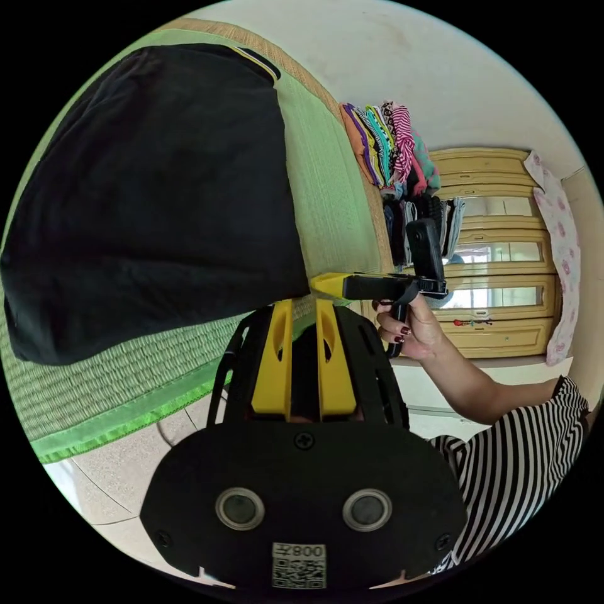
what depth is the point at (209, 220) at approx. 116 mm
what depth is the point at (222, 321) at approx. 145 mm
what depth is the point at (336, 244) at approx. 321 mm
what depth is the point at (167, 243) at approx. 91 mm
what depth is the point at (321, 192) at approx. 290 mm
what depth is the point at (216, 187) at approx. 117 mm
